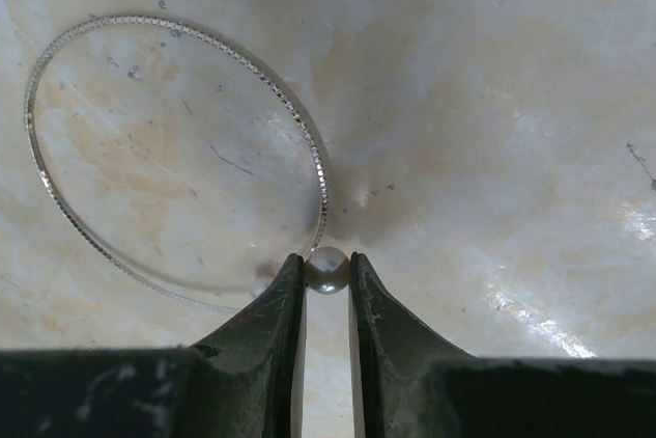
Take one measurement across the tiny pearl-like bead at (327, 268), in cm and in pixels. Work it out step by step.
True size ~ 1.5 cm
Edges: (327, 246), (327, 294)
Apparent size = 294 - 246 = 48 px
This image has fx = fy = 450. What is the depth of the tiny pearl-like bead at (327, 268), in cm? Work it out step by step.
Distance from the camera = focal length * true size / apparent size = 450 * 1.5 / 48 = 14.1 cm
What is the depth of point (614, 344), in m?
0.16
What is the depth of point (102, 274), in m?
0.19
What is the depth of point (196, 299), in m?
0.19
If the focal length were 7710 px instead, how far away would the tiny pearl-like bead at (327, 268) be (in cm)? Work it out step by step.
Distance from the camera = focal length * true size / apparent size = 7710 * 1.5 / 48 = 240.9 cm
